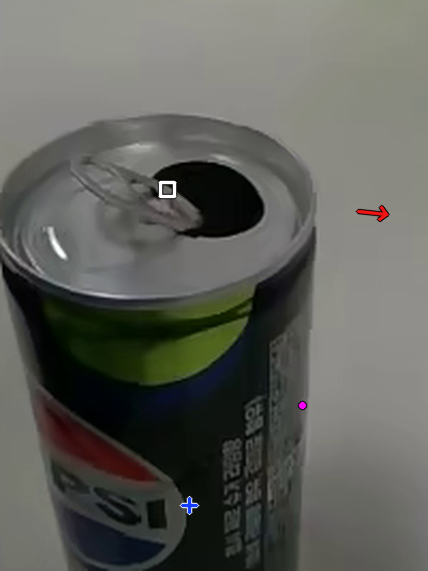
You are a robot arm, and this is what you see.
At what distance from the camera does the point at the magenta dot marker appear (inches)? It's roughly 6.1 inches from the lens.
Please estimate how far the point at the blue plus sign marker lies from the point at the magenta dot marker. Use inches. Roughly 1.0 inches.
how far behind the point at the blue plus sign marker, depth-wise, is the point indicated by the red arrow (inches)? 6.2 inches behind.
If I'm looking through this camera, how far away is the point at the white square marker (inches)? Somewhere near 5.3 inches.
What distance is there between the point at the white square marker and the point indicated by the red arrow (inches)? That's roughly 7.2 inches.
